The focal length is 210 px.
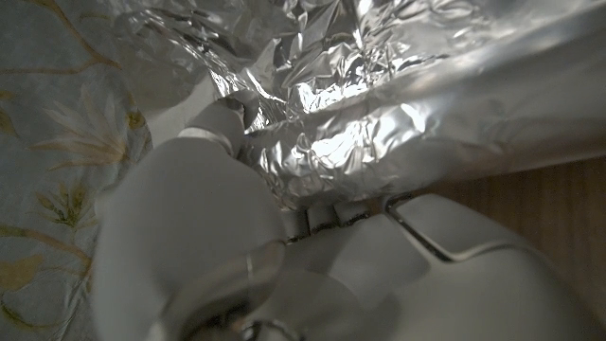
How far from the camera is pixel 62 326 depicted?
0.30 m

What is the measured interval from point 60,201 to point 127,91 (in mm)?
181

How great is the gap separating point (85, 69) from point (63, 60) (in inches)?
0.90

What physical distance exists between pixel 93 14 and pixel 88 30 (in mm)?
29

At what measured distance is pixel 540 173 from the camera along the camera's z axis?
12.0 centimetres

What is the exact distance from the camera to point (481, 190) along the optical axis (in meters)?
0.14

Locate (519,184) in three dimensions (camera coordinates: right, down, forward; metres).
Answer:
(0.131, 0.005, 0.125)

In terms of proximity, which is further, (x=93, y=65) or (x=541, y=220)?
(x=93, y=65)

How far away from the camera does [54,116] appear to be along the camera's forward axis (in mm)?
296

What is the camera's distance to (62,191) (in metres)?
0.30

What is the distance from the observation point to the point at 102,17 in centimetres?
34.4

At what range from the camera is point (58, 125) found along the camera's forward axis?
0.30 metres

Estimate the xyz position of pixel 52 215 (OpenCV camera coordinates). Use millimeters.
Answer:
(-338, 50, 290)

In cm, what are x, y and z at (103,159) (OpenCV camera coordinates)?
(-30.5, -2.3, 33.0)

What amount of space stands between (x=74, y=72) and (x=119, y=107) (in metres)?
0.06

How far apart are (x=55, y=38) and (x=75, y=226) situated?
0.824ft

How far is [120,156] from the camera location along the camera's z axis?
1.132 ft

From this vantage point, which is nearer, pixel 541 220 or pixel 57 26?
pixel 541 220

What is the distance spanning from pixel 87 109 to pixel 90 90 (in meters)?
0.03

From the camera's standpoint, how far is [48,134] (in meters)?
0.29
